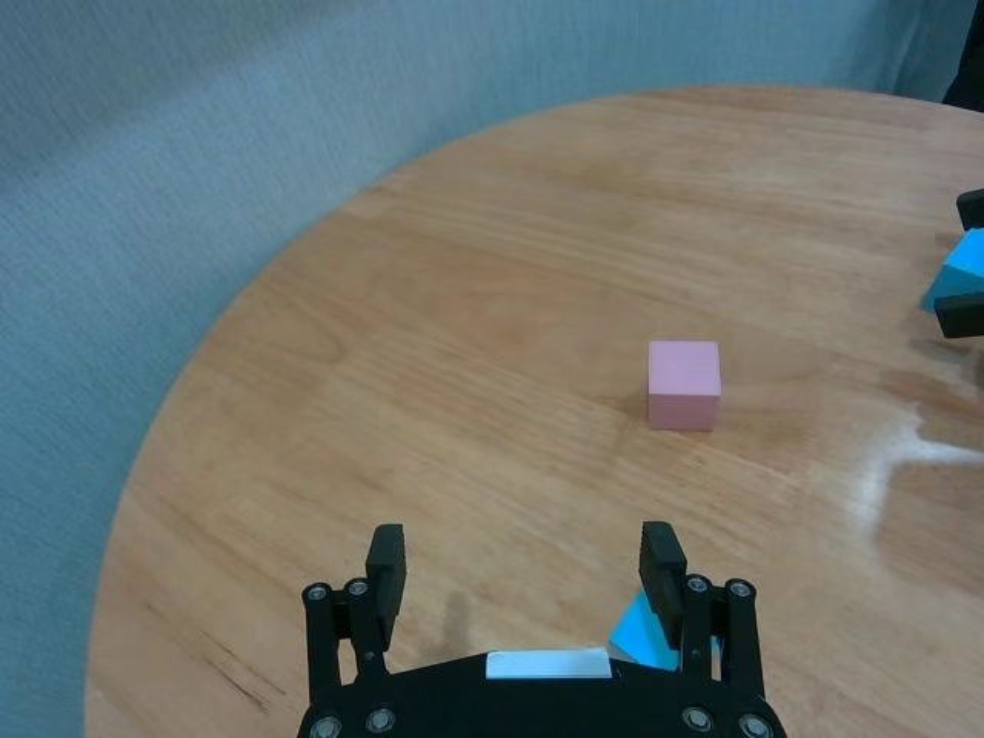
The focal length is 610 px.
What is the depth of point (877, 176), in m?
0.360
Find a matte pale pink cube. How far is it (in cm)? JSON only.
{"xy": [684, 368], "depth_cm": 26.8}
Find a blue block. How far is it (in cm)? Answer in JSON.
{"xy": [961, 275], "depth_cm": 27.4}
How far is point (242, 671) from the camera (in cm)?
25.5
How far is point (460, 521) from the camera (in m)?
0.278
